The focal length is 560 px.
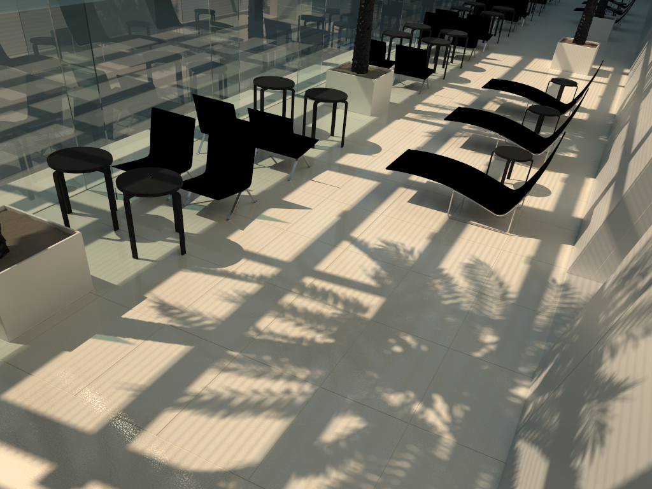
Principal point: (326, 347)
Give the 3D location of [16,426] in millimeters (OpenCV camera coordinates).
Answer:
(-2327, 594, 4170)

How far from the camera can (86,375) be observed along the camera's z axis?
183 inches

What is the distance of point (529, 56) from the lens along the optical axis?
16.1 meters

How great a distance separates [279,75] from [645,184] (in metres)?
7.19

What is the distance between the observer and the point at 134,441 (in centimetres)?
416

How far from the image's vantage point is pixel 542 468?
3.38m

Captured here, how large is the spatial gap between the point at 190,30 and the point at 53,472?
22.3 ft

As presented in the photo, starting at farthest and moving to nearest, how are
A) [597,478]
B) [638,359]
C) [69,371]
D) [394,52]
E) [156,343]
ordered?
[394,52], [156,343], [69,371], [638,359], [597,478]

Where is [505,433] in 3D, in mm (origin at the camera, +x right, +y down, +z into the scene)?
(1464, 698, 4535)

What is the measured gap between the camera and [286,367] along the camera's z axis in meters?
4.93

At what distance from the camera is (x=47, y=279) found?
501cm

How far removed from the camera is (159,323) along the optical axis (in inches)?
207

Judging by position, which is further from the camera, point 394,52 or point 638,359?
point 394,52

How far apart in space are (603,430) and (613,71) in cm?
1653

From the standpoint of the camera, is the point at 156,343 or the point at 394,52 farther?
the point at 394,52

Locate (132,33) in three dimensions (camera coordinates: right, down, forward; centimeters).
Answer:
(-246, -399, 705)

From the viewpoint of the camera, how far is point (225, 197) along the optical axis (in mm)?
6700

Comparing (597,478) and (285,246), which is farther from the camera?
(285,246)

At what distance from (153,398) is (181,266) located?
2027 mm

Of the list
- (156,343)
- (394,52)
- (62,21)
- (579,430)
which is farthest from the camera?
(394,52)

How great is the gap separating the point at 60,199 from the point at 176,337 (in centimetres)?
240

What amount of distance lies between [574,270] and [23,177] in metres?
6.50

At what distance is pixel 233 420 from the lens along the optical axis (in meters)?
4.40
